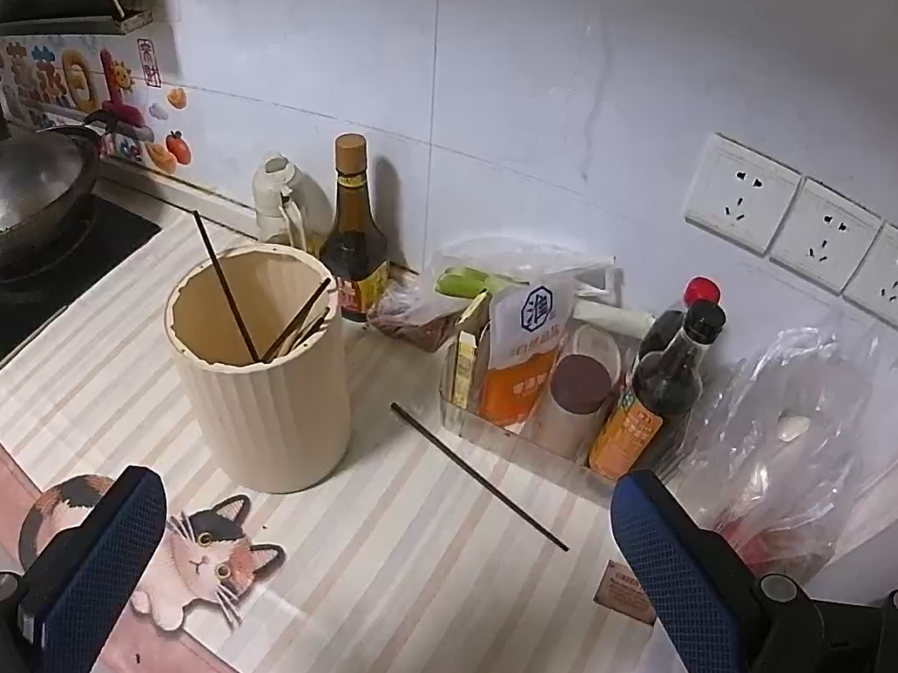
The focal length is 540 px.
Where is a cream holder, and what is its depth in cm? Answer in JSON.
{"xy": [266, 376], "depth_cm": 38.5}
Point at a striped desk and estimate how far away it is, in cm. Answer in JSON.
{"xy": [409, 581], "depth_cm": 46.0}
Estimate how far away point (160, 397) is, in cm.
59.5
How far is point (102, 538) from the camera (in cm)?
8.2
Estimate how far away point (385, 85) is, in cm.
51.8
